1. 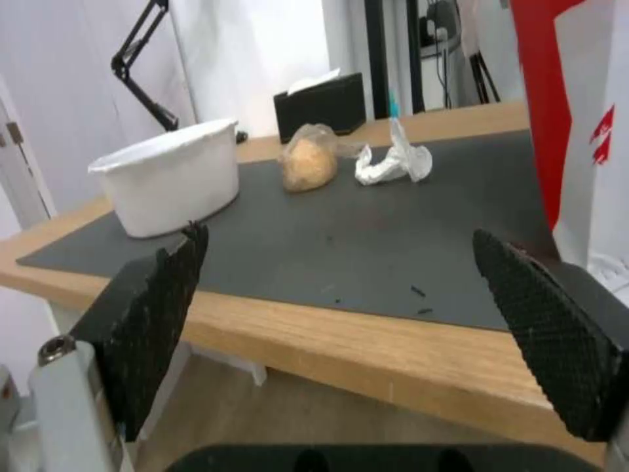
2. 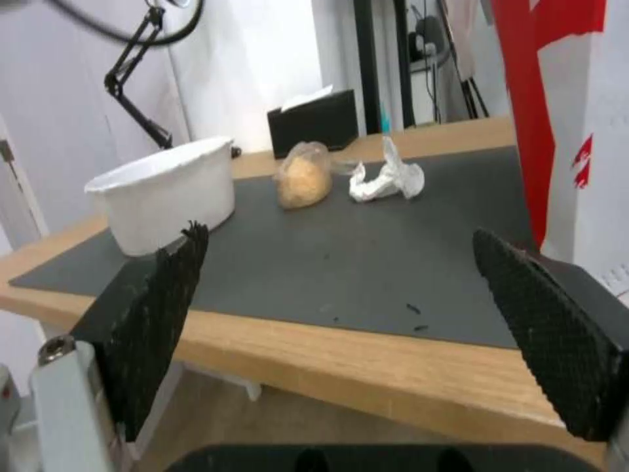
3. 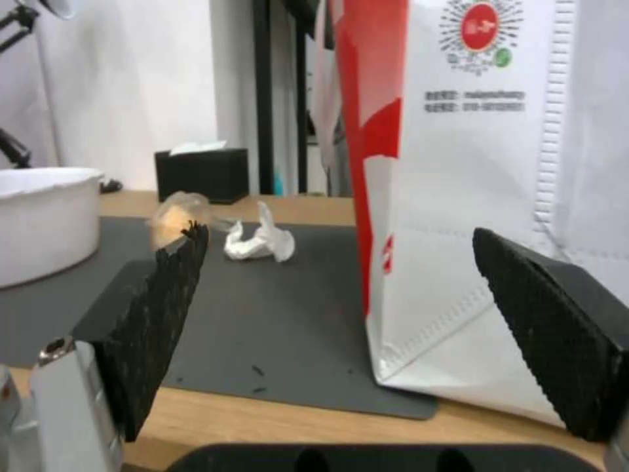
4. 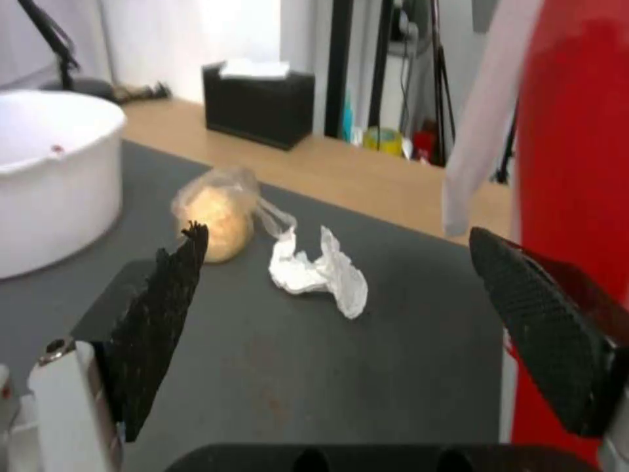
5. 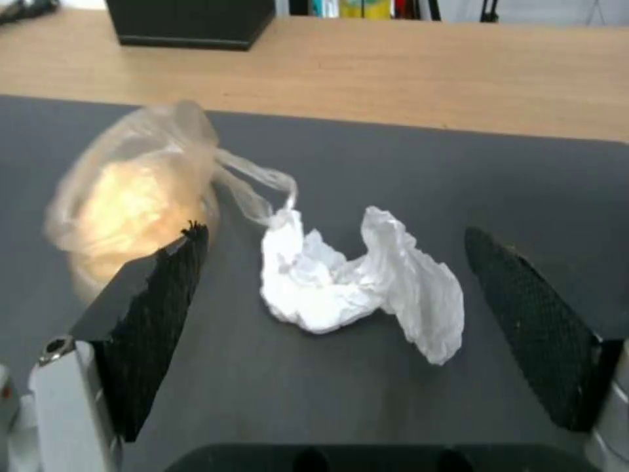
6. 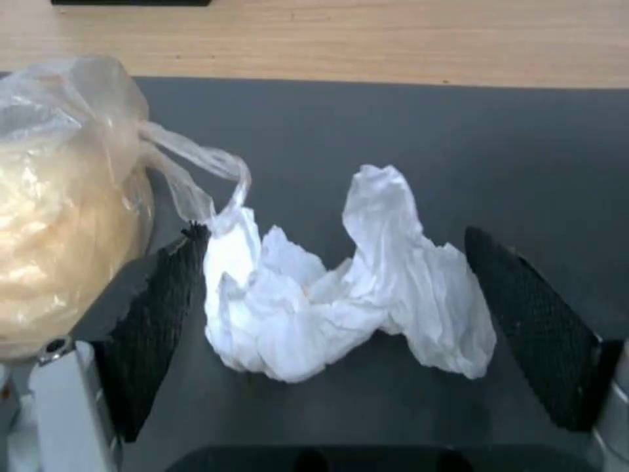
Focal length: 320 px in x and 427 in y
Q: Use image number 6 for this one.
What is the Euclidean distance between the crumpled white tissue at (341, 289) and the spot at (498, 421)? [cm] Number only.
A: 7.0
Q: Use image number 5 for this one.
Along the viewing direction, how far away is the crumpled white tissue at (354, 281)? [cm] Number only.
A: 17.4
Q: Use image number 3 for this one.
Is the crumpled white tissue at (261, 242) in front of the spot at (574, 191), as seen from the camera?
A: no
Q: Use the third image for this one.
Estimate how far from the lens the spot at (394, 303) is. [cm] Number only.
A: 24.2
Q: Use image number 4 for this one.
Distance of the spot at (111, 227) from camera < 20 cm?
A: no
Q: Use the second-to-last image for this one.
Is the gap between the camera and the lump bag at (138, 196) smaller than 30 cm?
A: yes
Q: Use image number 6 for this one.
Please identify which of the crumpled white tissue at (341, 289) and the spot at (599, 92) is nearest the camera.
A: crumpled white tissue at (341, 289)
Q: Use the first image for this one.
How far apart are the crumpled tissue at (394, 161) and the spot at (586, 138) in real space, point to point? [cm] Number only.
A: 25.6
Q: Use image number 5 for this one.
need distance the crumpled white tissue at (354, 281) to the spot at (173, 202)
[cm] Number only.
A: 10.6
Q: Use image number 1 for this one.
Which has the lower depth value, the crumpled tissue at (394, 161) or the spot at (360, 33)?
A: crumpled tissue at (394, 161)
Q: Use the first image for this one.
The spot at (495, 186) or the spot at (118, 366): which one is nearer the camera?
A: spot at (118, 366)
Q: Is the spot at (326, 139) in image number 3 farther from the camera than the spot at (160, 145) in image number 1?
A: no
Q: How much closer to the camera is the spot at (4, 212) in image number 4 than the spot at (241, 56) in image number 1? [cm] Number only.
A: 71.8
